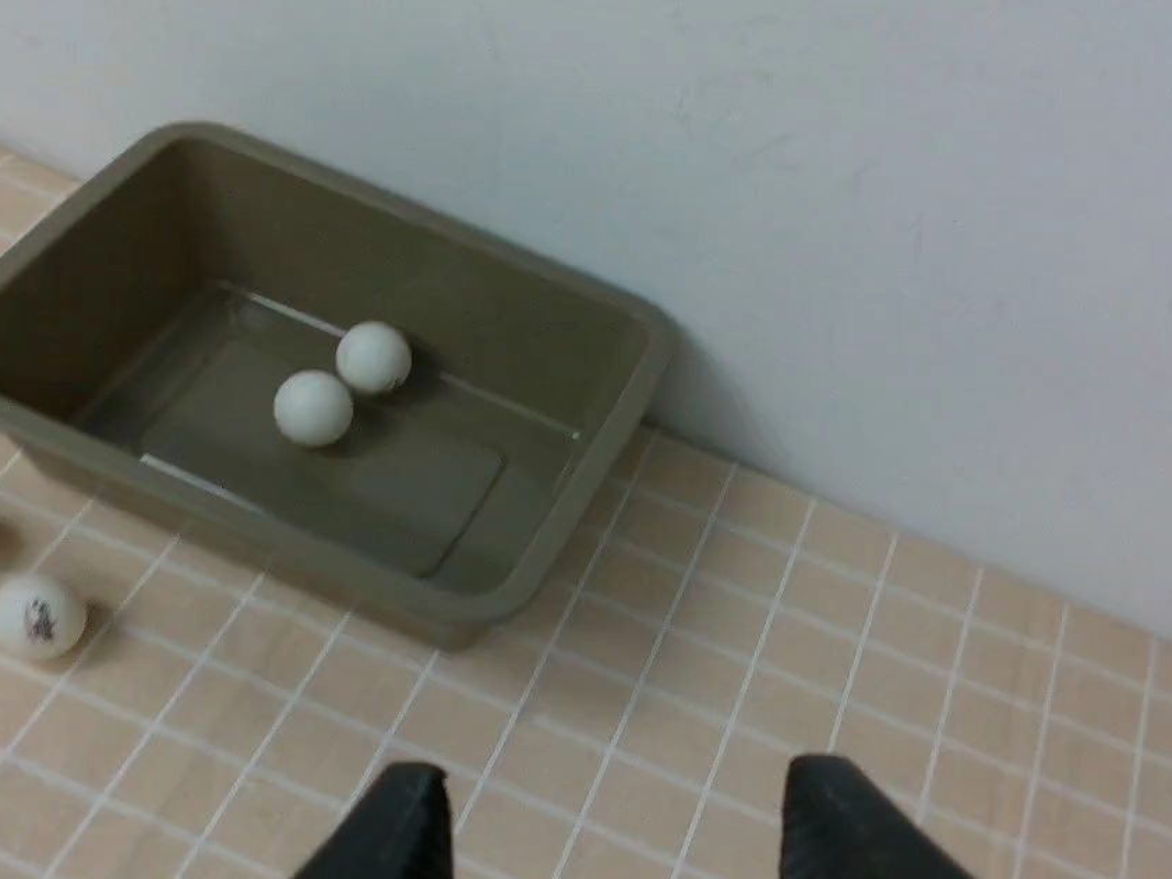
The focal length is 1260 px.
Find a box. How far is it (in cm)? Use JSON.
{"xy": [480, 604], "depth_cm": 52.3}
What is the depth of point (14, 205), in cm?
75.0
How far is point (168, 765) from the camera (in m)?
0.555
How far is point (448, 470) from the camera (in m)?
0.678
